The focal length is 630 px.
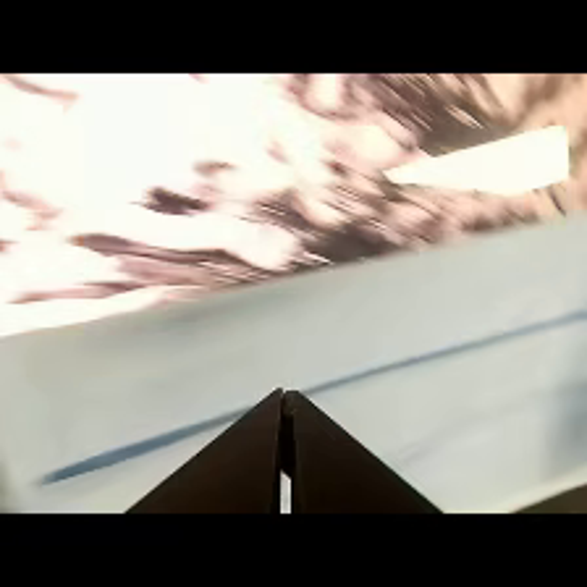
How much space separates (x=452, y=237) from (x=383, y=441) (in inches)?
4.79

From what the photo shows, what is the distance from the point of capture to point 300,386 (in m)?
0.323

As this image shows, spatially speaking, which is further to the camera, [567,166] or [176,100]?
[567,166]

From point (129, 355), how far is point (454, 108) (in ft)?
0.659

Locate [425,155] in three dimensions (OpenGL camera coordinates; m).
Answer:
(0.076, 0.075, -0.318)

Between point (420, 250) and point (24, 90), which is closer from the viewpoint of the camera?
point (24, 90)

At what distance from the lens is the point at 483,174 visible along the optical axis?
33.8 centimetres

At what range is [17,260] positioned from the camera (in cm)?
24.8

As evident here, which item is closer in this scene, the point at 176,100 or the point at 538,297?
the point at 176,100

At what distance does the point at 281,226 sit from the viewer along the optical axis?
294 mm

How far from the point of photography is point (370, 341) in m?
0.337

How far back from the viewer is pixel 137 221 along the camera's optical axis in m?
0.264

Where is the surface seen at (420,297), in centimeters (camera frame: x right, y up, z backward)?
(8.0, 0.3, -34.4)

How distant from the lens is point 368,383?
0.343 metres

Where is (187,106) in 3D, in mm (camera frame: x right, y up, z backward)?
(-36, 81, -257)

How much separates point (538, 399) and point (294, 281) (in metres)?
0.206

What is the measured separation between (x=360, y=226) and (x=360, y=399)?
96 mm

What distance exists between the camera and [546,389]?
1.344 feet

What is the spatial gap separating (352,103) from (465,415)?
0.202 m

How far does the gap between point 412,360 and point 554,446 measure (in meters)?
0.154

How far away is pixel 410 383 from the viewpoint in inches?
14.02
